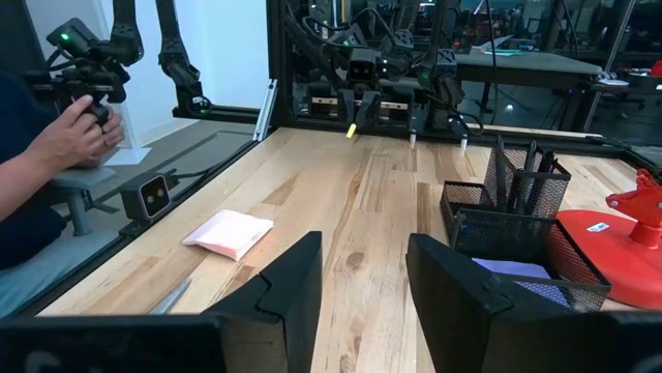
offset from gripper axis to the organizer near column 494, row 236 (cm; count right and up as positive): [15.9, -12.1]
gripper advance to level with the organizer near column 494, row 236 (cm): 22.4
